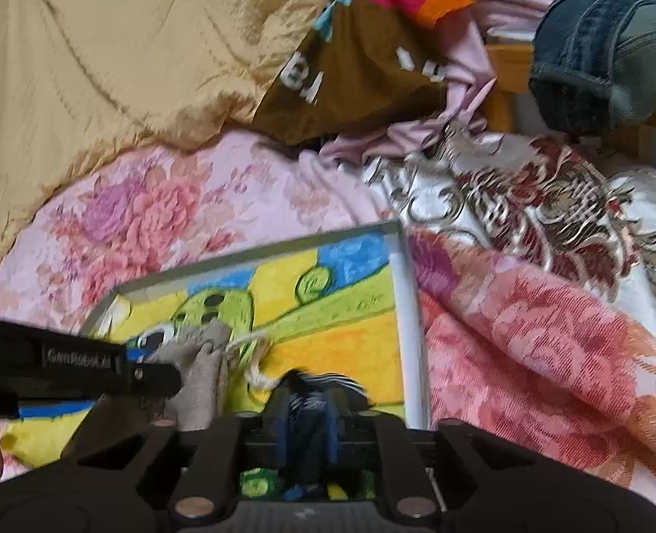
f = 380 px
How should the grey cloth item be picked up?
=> Pinch a raised fold of the cloth gently and lift it slowly so it doesn't snag.
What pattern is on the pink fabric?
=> The pink fabric has a pattern of large flowers.
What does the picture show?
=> A black gripper is over a brightly painted tray holding some cloth items, surrounded by floral fabrics and clothes.
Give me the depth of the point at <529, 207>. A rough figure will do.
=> Approx. 23 centimeters
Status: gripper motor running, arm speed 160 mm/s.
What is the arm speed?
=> The arm speed is 160 mm/s.
